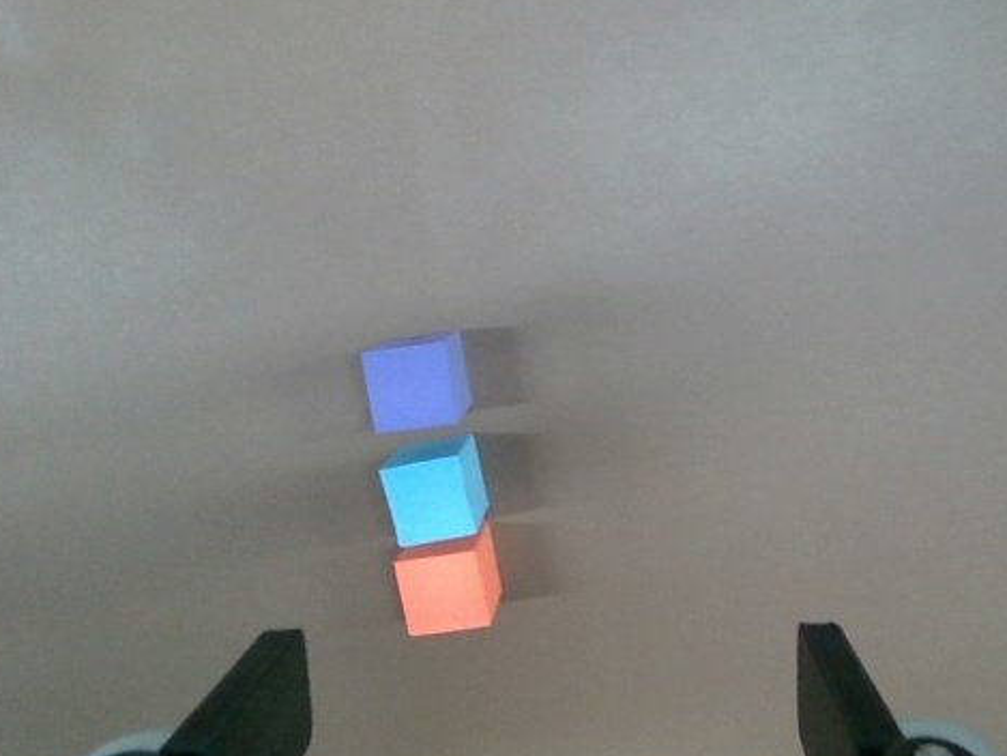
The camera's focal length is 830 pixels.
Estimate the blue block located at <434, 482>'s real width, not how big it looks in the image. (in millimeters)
My estimate is 72 mm.

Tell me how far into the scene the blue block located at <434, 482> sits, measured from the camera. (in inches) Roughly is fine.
24 in, roughly.

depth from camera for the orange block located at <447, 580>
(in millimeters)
It's about 615 mm away.

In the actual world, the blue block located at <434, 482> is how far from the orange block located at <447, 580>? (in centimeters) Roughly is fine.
About 8 cm apart.

